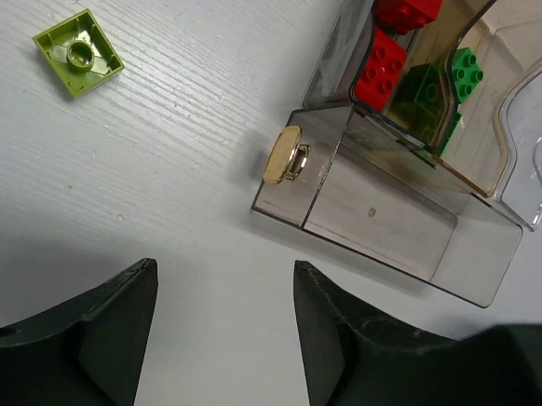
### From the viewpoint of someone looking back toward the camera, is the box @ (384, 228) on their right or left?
left

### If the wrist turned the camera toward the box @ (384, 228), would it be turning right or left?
right

